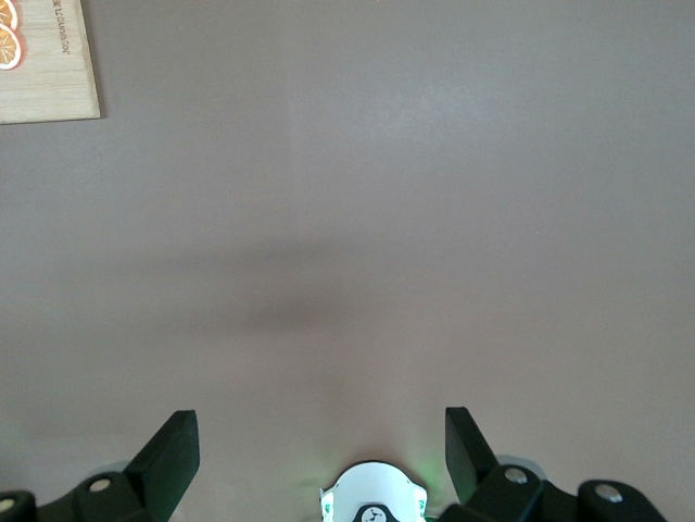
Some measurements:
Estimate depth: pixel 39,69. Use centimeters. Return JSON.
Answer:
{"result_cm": 60.1}
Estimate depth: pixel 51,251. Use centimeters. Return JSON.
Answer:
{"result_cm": 66.7}
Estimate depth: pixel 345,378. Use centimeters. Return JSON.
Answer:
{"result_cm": 70.7}
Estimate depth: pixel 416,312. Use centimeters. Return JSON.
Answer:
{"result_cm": 67.8}
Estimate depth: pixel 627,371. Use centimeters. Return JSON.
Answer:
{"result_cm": 69.3}
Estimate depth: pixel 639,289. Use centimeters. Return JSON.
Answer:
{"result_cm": 66.2}
